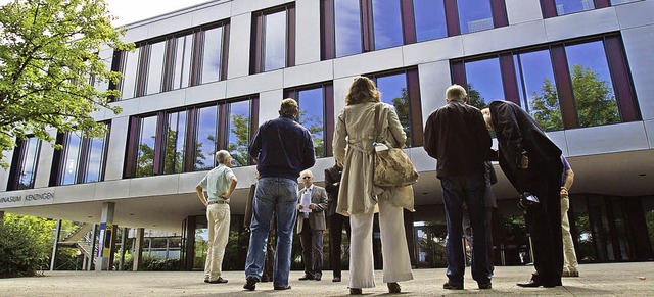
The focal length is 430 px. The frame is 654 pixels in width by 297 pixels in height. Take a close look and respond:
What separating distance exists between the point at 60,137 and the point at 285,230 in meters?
21.6

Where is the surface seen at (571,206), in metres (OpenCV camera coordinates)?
(10.23, 2.44, 18.06)

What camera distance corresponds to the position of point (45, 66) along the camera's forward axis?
11.9 metres

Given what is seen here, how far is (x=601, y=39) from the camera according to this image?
1391cm

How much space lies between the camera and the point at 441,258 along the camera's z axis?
18.0 metres

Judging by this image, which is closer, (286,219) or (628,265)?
(286,219)

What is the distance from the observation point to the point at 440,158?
4.14m

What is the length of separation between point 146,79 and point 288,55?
7.57m

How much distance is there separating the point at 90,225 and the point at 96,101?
24.5 meters

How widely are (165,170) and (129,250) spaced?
32341 millimetres

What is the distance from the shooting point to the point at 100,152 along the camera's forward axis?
67.1ft

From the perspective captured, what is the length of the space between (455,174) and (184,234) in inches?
870

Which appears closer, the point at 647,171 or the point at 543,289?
the point at 543,289

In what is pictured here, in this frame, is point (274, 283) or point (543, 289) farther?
point (274, 283)

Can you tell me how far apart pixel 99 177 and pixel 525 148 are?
20332 mm

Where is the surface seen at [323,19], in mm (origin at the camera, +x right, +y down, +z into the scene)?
(-147, -5308, 17812)

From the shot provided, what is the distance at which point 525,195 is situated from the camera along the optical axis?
3.79 m

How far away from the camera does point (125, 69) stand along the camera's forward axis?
2139 cm

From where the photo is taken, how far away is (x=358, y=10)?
56.9ft

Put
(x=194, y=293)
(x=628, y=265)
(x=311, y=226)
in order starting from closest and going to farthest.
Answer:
(x=194, y=293)
(x=311, y=226)
(x=628, y=265)

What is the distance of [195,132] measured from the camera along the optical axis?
61.5 ft

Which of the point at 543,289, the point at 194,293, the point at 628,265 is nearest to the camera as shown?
the point at 543,289

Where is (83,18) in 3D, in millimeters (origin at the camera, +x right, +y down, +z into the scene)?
(-7078, -3769, 12547)
